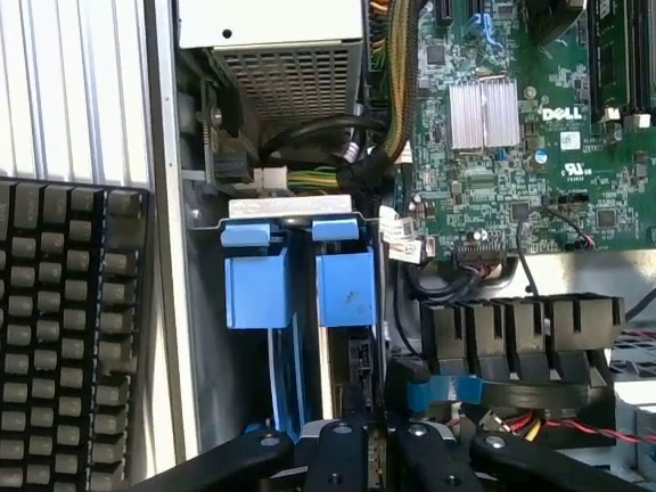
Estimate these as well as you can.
For this photo, is pixel 32,451 or the blue caddy located at 255,281 closer to the camera?
=> blue caddy located at 255,281
Quick one: depth of the disk located at 352,362 (inches)? Just the number.
=> 6.7
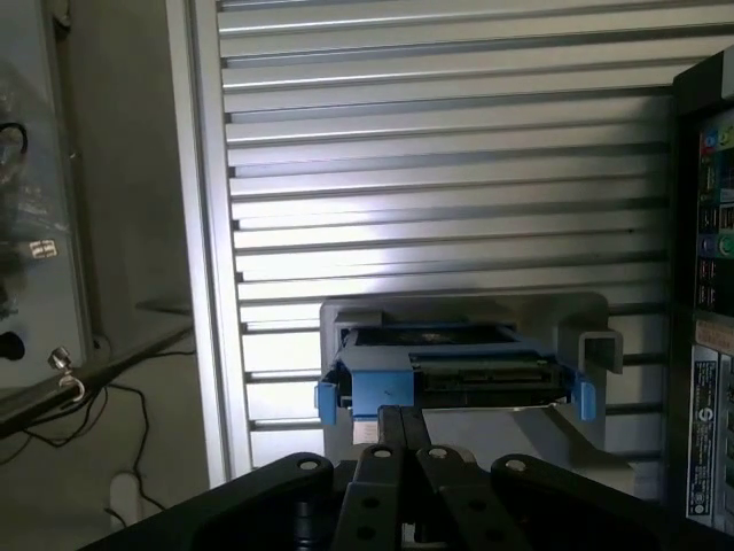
For this photo, is the disk located at 453,373 or pixel 601,245 closer to the camera?
=> disk located at 453,373
Quick one: depth of pixel 30,449 (inches)? Just the number.
=> 50.2
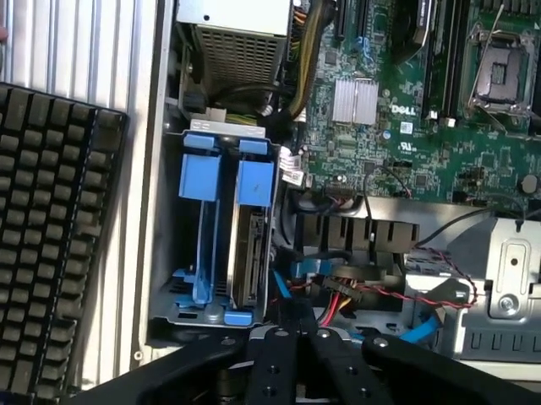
For this photo, is pixel 104,237 or the disk located at 247,254 closer to the camera?
=> disk located at 247,254
Quick one: depth of the drive cage located at 221,128 (inches)? Just the number.
=> 7.8
